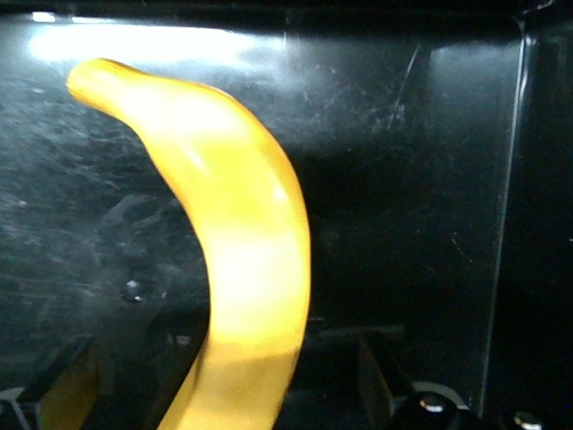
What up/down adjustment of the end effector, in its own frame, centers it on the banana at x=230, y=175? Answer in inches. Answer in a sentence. To bring the jaws onto the banana at x=230, y=175 vertically in the wrist view, the gripper should travel 2.5 in up.
